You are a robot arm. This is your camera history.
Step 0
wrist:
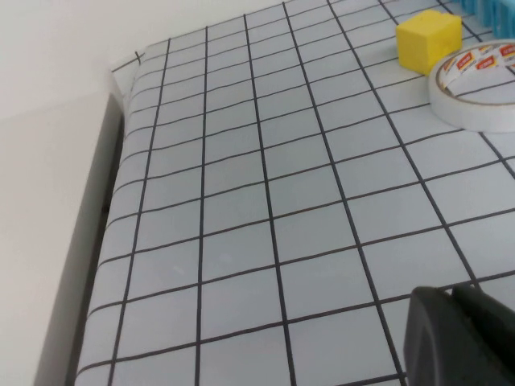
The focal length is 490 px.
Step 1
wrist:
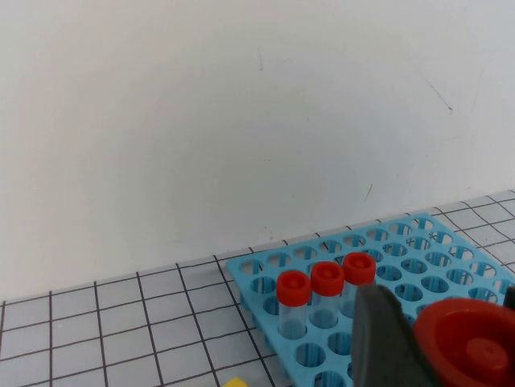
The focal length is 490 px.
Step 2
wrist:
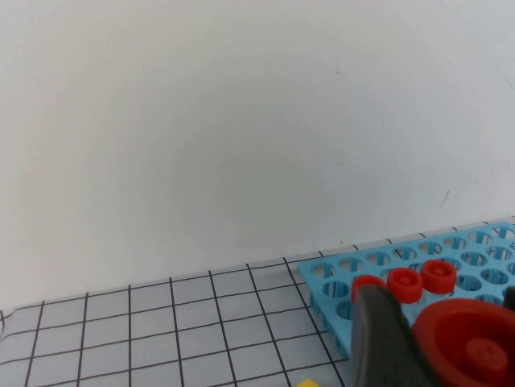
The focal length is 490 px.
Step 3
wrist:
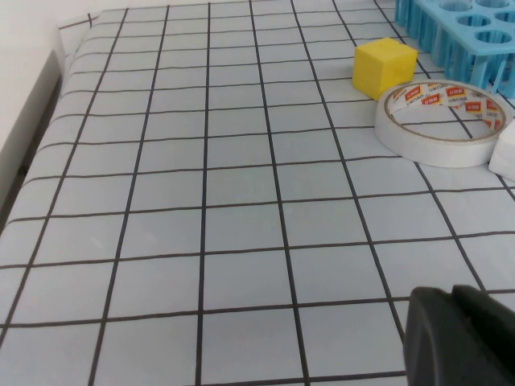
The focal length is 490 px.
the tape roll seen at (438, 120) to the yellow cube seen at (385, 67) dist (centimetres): 6
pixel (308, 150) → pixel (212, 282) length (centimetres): 14
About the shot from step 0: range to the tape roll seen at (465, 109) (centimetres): 33
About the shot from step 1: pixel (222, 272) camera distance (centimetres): 64
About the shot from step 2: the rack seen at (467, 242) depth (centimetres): 60
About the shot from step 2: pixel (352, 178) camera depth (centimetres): 62
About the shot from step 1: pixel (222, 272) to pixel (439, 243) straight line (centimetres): 27
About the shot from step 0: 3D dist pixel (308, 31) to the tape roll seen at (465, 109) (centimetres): 26
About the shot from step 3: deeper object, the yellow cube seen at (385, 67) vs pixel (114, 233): yellow cube seen at (385, 67)
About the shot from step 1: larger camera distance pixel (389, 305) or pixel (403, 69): pixel (403, 69)
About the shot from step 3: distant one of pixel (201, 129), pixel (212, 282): pixel (201, 129)
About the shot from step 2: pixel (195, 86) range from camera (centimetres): 51
